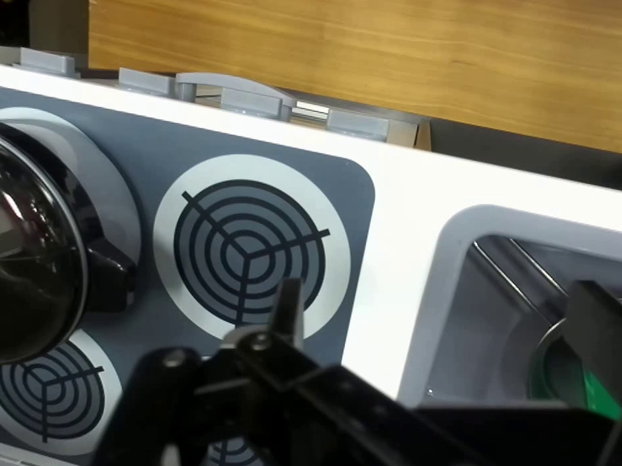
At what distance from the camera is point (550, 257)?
30.9 cm

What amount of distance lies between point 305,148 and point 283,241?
0.179 feet

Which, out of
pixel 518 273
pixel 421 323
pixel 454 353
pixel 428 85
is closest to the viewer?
pixel 421 323

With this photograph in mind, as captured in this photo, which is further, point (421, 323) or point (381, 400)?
point (421, 323)

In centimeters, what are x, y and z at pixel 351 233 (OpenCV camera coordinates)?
(2.2, 0.0, 26.5)

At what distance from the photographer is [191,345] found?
0.314 meters

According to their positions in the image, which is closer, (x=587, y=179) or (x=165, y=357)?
(x=165, y=357)

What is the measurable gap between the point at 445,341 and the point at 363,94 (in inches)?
19.44

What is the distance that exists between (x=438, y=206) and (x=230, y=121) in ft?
0.386

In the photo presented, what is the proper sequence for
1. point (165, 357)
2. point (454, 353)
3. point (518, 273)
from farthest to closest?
point (454, 353)
point (518, 273)
point (165, 357)

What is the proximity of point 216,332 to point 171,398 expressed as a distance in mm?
213

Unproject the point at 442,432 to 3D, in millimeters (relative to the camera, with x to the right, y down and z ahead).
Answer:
(21, 32, 77)

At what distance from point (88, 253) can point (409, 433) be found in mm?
206

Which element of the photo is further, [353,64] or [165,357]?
[353,64]

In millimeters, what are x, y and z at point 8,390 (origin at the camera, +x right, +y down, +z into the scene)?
(-216, 114, 366)

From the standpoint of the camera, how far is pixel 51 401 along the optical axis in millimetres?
358

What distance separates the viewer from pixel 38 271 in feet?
0.776

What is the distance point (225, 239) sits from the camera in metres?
0.285

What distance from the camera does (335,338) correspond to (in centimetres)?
28.8

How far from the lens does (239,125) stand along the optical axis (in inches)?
10.27

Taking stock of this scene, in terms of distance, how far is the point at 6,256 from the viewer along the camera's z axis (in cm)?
23.5

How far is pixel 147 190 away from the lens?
11.34 inches

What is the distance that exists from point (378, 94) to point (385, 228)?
1.722 ft
